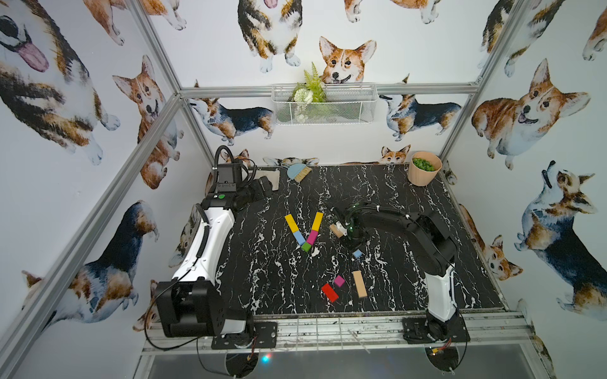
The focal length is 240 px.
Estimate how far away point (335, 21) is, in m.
0.786
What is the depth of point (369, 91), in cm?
94.1
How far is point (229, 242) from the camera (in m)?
0.968
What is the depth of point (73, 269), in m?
0.494
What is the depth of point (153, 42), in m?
0.784
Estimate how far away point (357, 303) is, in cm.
82.2
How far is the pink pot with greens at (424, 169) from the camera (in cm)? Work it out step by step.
Edges: (420, 187), (428, 151)
True size ~ 17.3 cm
Apparent size = sqrt((428 - 420)**2 + (187 - 151)**2) = 37 px
Distance from the camera = focal length * true size / apparent size = 240 * 17.3 / 37 = 112.2 cm
